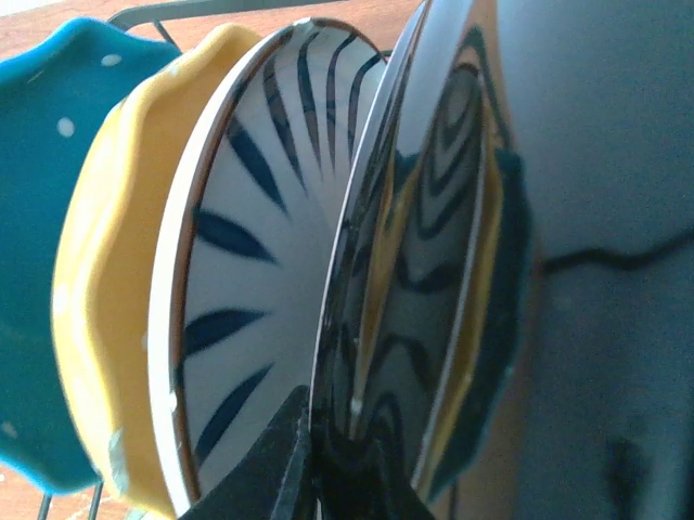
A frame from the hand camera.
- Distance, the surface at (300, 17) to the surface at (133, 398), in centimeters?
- About 34 centimeters, straight-line.
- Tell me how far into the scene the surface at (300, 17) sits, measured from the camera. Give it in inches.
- About 14 inches.
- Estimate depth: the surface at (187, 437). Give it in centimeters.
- Looks like 8 centimeters.
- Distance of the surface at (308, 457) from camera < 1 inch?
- no
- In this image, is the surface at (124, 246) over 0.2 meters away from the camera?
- no
